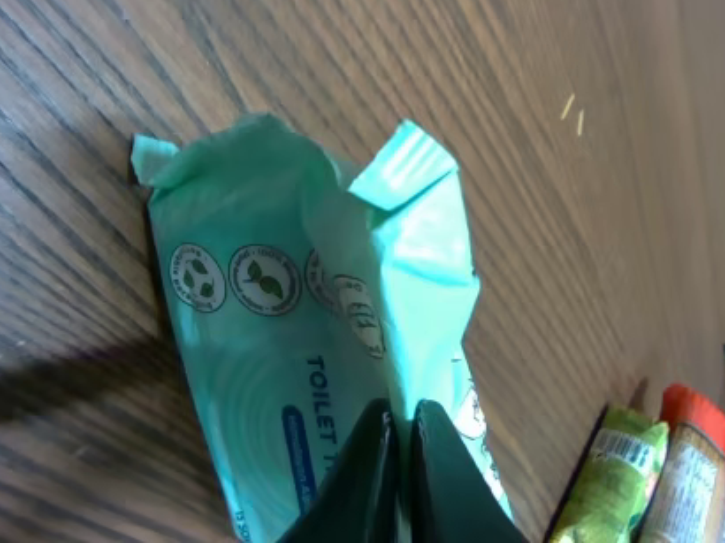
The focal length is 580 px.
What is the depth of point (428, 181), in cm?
9.1
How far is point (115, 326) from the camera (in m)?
0.12
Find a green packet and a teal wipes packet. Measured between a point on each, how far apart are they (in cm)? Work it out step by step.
Green packet: pixel (607, 504), depth ≈ 31.7 cm
Teal wipes packet: pixel (320, 280), depth ≈ 9.7 cm
Difference across the image ≈ 19.5 cm
Depth difference = 31.7 - 9.7 = 22.0 cm
Distance = √(difference across the image² + depth difference²) = √(19.5² + 22.0²) = 29.4 cm
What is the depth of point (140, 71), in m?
0.12
